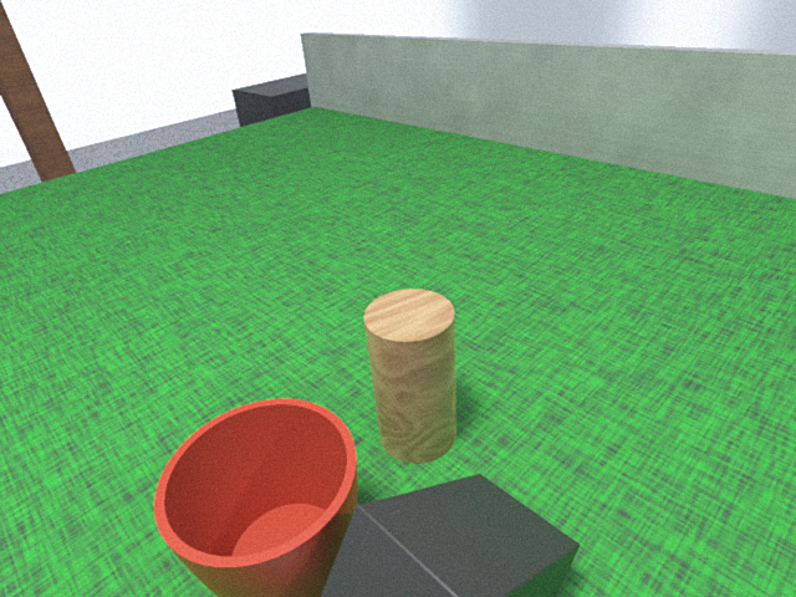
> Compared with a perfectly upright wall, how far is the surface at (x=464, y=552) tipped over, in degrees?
54°
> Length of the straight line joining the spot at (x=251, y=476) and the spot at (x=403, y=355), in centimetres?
8.5 cm
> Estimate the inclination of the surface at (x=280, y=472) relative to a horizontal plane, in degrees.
80°
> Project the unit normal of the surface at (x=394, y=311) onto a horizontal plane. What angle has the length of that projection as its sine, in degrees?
0°
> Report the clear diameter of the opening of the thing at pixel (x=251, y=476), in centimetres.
6.4 cm
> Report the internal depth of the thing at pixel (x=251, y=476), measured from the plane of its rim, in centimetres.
5.5 cm
